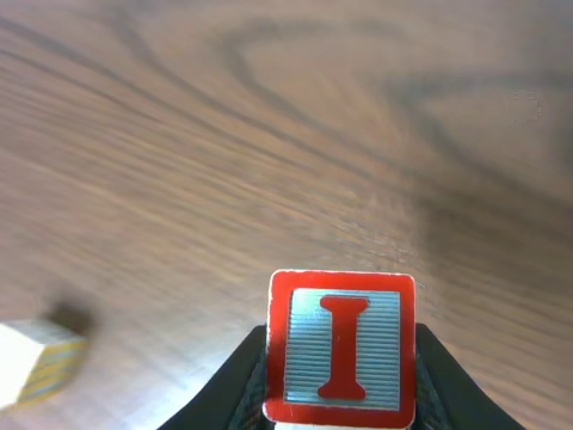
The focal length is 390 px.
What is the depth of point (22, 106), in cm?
25.0
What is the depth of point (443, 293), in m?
0.191
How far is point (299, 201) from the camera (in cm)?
21.1
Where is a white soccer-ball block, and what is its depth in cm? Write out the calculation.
Location: (14, 363)
Opposite edges: (7, 323), (31, 400)
Apparent size = √((31 − 7)² + (400 − 323)²) = 81 px
Real size ≈ 3.9 cm
Distance = focal length × real size / apparent size = 390 × 3.9 / 81 = 18.8 cm
